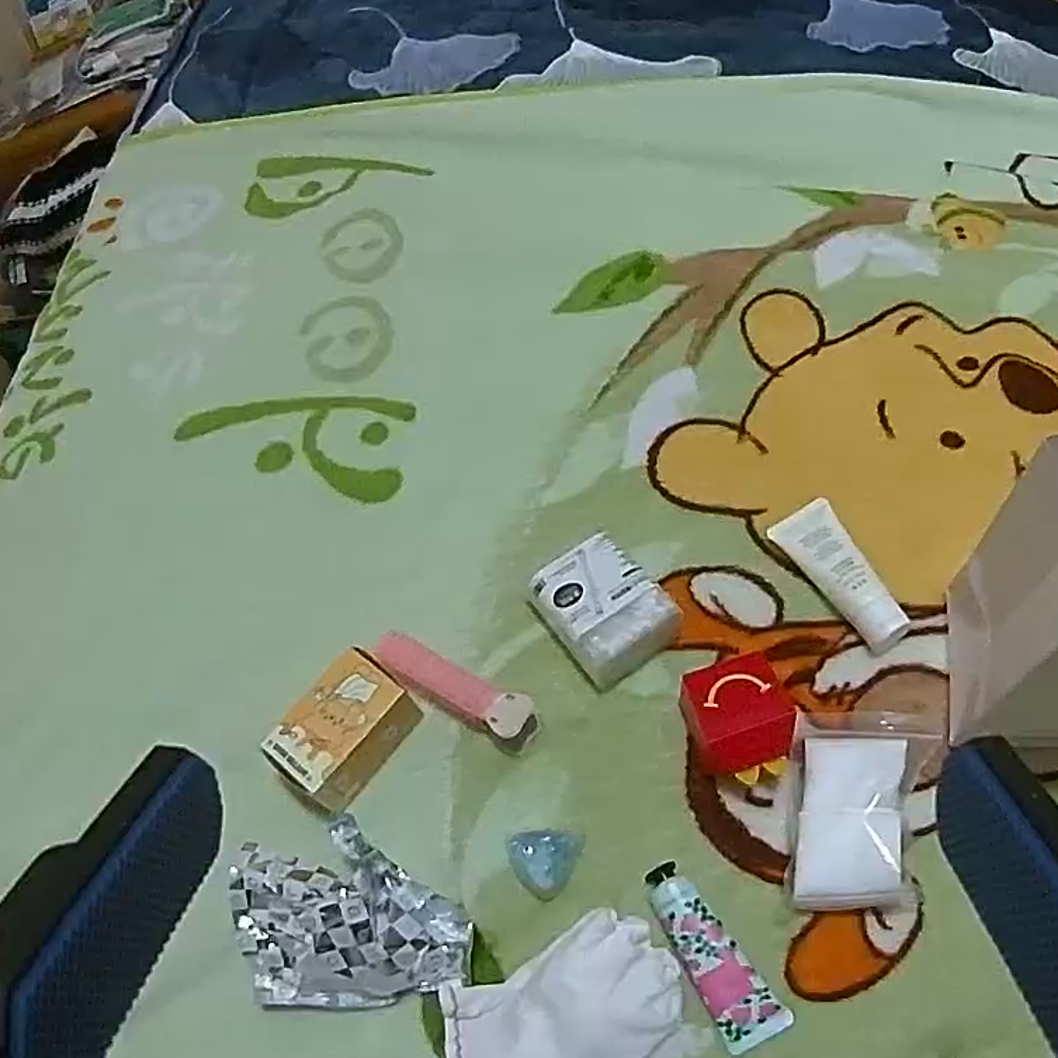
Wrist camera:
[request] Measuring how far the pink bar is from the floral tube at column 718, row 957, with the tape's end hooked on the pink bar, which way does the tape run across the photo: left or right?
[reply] right
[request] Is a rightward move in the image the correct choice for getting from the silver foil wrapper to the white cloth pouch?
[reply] yes
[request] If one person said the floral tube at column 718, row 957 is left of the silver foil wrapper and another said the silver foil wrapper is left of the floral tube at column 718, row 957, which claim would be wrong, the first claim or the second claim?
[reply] the first claim
